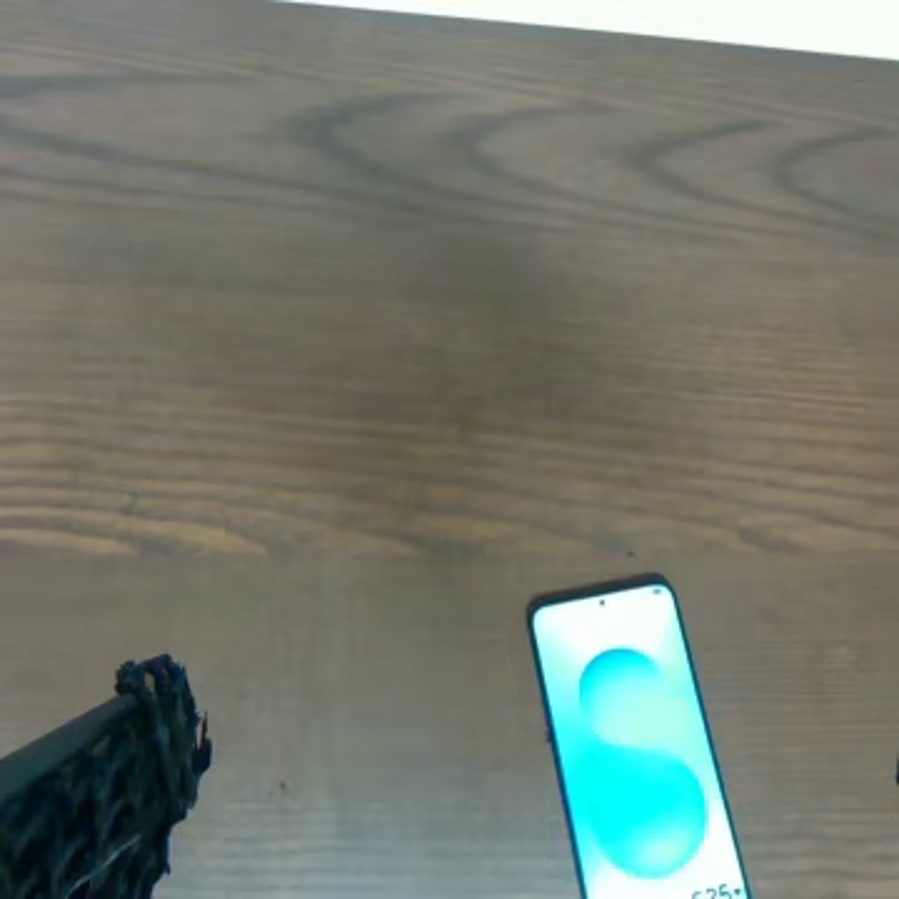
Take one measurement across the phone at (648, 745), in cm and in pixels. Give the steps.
Physical size ≈ 7.4 cm
Edge pixels: (557, 765), (708, 733)
Size in pixels = √((708 − 557)² + (765 − 733)²) = 154 px
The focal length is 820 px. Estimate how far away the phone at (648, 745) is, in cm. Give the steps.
Distance = focal length × physical size / size in pixels = 820 × 7.4 / 154 = 39.4 cm
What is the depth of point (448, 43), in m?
0.52
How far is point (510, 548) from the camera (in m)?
0.41
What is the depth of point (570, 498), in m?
0.42
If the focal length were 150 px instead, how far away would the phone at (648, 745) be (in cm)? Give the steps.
Distance = focal length × physical size / size in pixels = 150 × 7.4 / 154 = 7.2 cm
